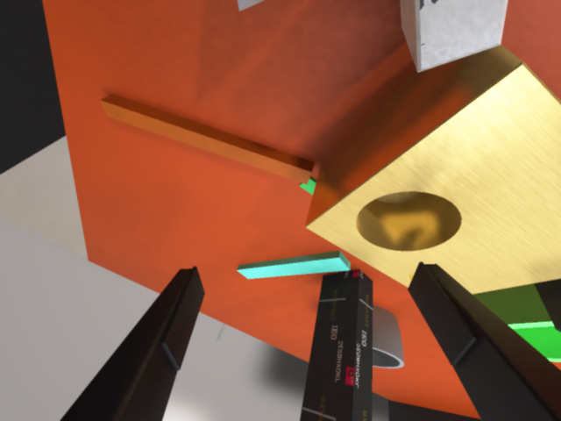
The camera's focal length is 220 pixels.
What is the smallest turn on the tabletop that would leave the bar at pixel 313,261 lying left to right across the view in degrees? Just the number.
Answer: 37
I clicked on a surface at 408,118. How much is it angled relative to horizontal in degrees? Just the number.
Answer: 90
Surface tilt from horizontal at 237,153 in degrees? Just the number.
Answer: 0
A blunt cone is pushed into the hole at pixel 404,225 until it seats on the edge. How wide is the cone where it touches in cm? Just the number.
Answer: 4.4
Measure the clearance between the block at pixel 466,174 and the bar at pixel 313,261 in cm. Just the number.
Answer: 7.0
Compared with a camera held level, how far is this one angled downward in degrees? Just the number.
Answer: 39
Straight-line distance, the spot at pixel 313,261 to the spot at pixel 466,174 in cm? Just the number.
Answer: 18.4
